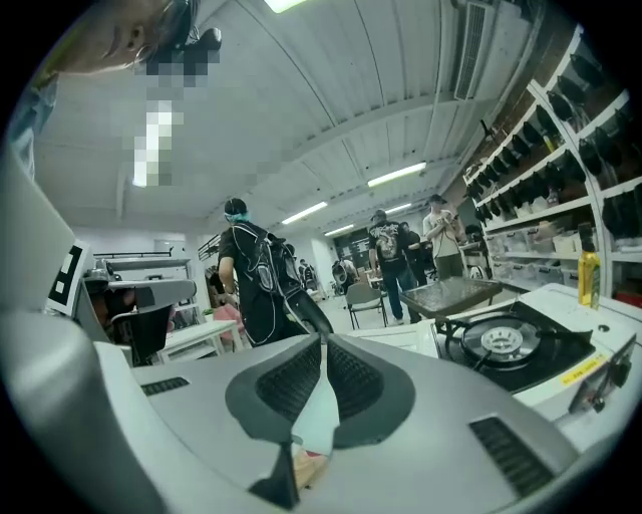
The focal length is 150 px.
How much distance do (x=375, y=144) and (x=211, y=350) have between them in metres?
4.816

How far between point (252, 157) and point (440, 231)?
297.4 cm

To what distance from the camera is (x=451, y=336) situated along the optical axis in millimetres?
212

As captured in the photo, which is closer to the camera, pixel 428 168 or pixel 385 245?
pixel 385 245

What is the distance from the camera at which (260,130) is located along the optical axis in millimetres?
1525

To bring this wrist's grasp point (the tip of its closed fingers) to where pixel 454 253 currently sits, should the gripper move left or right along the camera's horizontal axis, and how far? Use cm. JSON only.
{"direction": "right", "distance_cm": 182.6}

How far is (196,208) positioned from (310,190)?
8.544 feet

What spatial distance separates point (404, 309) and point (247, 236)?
2794 millimetres

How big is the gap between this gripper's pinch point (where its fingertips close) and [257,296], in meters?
0.903

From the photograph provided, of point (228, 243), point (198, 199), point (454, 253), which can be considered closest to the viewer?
point (228, 243)

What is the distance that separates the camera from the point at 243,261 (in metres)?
0.912

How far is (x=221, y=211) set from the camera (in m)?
2.835

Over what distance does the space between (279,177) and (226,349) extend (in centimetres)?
366.6

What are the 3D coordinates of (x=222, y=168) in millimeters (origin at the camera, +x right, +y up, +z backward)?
(-1612, 1434, -1917)

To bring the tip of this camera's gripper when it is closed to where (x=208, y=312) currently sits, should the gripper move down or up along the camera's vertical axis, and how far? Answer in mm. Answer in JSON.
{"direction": "down", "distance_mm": 674}

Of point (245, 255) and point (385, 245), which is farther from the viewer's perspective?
point (385, 245)

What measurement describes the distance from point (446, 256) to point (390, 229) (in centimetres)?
91.7

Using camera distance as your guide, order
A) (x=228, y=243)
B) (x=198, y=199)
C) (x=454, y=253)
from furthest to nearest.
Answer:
(x=198, y=199), (x=454, y=253), (x=228, y=243)

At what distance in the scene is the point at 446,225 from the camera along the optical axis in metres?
1.740

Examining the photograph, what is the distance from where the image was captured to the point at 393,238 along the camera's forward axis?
1812 mm

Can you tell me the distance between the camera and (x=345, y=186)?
361.0cm

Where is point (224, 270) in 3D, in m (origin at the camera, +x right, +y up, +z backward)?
(-0.582, -0.069, -0.788)

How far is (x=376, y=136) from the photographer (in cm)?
205.9

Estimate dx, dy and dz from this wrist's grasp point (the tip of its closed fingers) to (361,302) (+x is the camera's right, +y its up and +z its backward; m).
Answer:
(0.505, -0.532, -1.832)

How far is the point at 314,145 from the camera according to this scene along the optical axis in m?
1.903

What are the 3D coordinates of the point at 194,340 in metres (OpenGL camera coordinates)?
(-1.178, -0.744, -1.017)

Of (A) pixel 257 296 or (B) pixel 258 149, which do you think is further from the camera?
(B) pixel 258 149
